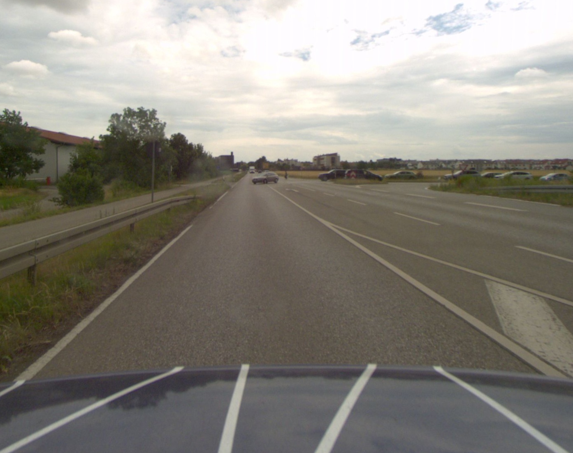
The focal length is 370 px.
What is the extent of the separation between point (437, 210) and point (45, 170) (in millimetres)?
53377

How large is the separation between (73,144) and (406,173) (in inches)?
1977

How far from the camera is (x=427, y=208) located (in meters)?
15.3

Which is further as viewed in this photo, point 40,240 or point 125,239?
point 40,240

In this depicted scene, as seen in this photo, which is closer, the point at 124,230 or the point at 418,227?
the point at 124,230

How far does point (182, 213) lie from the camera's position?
12.8 meters

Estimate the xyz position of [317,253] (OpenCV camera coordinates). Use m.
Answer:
(0.57, 0.50, 7.69)

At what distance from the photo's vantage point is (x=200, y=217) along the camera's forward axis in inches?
536

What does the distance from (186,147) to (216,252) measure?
55834 mm

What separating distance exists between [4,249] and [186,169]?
52971mm

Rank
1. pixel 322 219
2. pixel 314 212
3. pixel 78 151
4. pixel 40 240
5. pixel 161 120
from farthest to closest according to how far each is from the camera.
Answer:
pixel 78 151 > pixel 161 120 > pixel 314 212 > pixel 322 219 > pixel 40 240

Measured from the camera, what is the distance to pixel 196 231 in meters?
10.5

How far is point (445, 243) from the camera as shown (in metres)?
8.57

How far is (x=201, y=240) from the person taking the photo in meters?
9.20

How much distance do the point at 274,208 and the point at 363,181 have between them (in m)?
24.1

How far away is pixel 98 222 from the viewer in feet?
43.6

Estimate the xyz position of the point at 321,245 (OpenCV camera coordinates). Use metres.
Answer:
(0.72, 0.38, 8.55)

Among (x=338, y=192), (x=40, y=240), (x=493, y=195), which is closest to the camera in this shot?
(x=40, y=240)

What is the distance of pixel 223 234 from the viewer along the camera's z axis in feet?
33.2

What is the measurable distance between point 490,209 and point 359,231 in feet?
22.2

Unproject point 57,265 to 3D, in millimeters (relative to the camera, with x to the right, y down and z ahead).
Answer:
(-3114, 536, 4872)

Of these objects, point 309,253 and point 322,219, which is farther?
point 322,219

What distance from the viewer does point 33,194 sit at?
32982 mm
